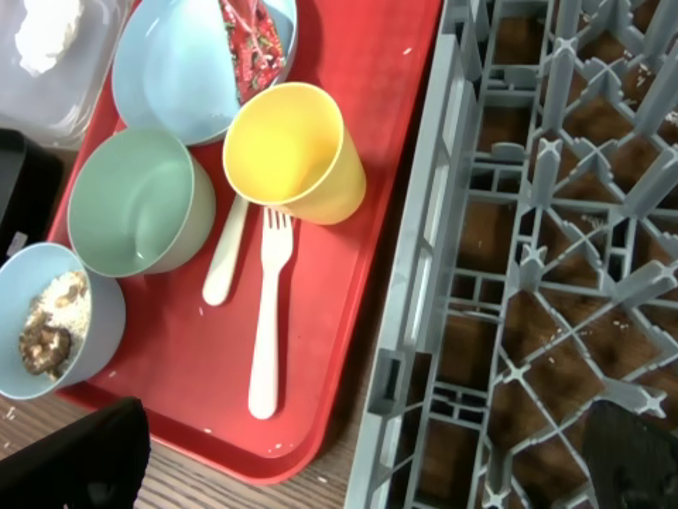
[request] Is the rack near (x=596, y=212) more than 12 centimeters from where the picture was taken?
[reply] Yes
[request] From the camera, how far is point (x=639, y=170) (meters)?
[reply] 0.267 meters
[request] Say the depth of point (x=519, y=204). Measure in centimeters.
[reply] 27.9 centimeters
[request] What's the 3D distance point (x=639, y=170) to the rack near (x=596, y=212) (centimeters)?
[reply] 3.8 centimeters
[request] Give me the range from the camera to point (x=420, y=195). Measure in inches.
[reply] 8.5 inches
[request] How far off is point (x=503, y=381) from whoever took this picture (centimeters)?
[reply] 26.4 centimeters
